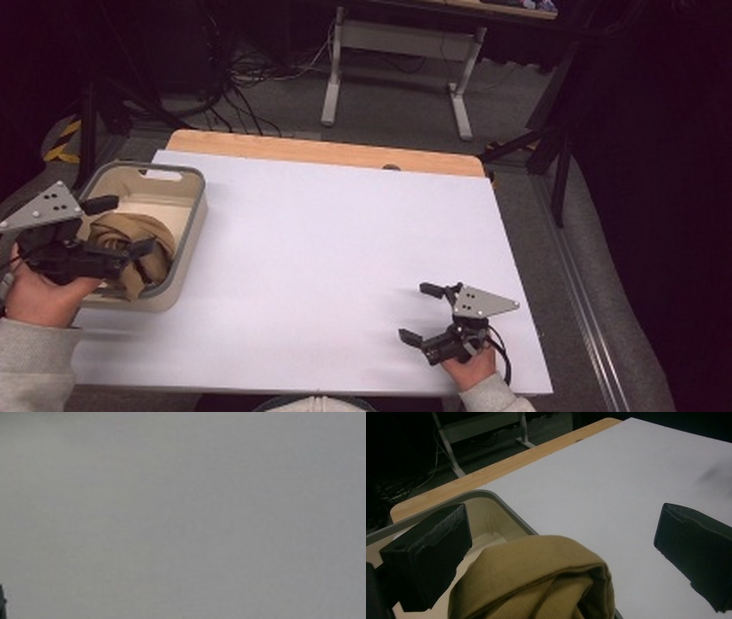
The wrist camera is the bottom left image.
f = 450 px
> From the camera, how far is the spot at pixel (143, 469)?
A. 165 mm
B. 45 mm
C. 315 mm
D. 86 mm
C
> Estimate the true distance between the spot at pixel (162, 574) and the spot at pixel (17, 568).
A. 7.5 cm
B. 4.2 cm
A
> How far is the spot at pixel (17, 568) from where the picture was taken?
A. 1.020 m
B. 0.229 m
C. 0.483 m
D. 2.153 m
B
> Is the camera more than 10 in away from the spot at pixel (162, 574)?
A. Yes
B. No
B
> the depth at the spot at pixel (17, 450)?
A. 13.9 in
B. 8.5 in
A
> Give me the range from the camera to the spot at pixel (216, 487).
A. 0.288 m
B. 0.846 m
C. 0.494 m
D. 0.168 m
A
